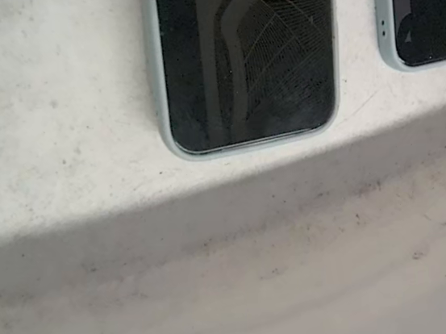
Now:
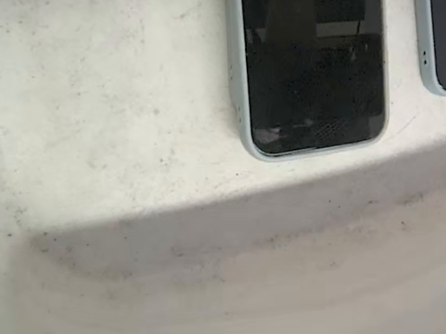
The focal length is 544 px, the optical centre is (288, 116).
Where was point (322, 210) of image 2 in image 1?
[266, 204]
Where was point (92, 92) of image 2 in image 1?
out of view
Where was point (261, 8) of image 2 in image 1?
out of view
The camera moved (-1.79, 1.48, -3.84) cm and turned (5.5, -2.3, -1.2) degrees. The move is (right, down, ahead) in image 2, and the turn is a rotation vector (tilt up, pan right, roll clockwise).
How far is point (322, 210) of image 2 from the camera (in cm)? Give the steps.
Same point in image 1: (266, 204)
Lens distortion: small, but non-square pixels can throw off triangulation
Estimated depth ≈ 27.2 cm
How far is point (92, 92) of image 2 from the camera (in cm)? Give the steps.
Same point in image 1: out of view, so can't triangulate
Estimated depth ≈ 22.0 cm
